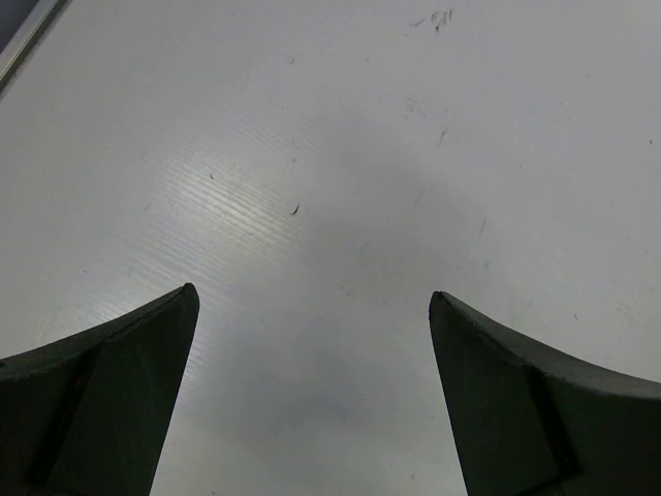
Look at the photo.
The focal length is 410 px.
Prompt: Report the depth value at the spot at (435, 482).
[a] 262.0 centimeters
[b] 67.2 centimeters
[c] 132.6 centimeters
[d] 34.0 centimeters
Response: [d]

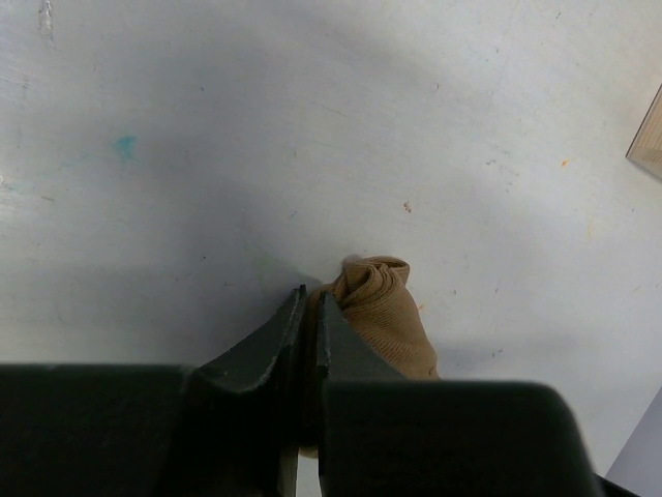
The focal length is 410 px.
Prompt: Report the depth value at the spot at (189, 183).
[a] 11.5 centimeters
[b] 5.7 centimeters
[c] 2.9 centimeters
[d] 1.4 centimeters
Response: [a]

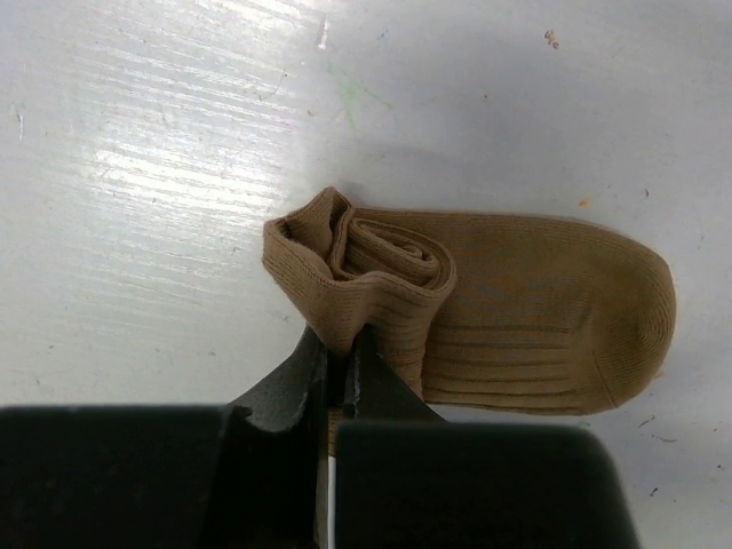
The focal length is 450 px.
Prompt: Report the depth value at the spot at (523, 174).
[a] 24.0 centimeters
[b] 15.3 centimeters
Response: [b]

